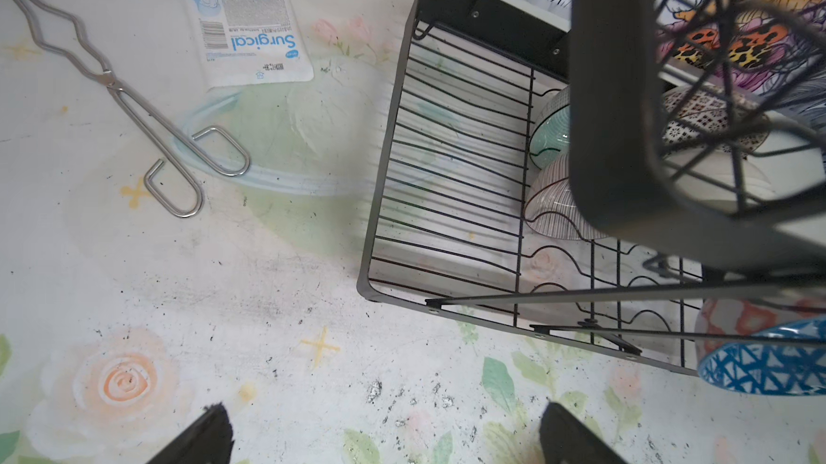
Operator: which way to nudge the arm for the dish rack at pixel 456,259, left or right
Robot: Right.
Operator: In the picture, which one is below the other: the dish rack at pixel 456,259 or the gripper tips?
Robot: The gripper tips.
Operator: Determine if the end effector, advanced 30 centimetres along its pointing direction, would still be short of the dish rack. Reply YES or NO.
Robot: NO.
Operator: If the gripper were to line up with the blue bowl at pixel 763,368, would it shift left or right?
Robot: Right.
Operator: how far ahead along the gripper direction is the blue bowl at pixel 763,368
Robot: 8.6 centimetres.
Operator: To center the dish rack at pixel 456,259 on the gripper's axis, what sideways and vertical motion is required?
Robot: Right: 7.1 centimetres / down: 6.6 centimetres.
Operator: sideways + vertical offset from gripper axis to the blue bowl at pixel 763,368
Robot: Right: 24.6 centimetres / down: 7.2 centimetres.
